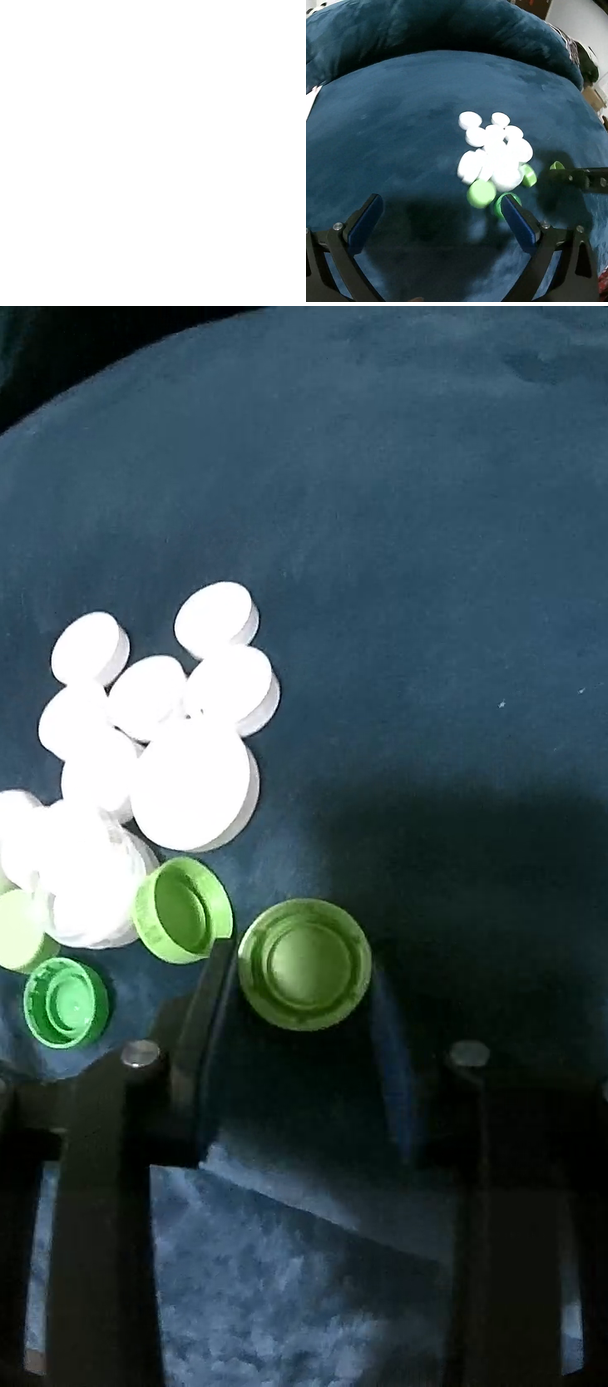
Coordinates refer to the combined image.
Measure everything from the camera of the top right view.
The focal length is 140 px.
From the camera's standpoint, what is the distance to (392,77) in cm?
26.2

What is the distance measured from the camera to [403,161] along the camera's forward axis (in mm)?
164

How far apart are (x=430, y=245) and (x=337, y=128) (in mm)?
230

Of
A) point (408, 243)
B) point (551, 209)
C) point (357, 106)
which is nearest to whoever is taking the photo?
point (408, 243)

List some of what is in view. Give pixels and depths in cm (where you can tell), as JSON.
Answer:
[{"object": "green cap", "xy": [498, 206]}, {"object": "rumpled blue quilt", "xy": [421, 35], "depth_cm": 27.8}]

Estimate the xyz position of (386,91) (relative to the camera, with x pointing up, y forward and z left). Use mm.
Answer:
(118, 237, 136)

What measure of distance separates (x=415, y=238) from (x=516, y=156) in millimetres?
151

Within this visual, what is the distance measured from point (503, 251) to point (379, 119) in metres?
0.251

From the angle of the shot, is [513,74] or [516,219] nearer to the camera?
[516,219]

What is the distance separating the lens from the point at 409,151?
0.567 feet

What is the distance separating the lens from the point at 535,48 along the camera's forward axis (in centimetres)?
34.4

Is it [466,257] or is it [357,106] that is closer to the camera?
[466,257]

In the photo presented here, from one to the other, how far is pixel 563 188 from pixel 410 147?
9.38 inches

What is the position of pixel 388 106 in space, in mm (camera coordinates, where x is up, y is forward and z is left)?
(77, 216, 115)

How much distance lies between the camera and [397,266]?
10.3cm

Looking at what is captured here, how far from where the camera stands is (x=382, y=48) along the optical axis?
0.264 m

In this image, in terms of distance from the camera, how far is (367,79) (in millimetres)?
256

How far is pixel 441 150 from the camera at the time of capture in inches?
7.06
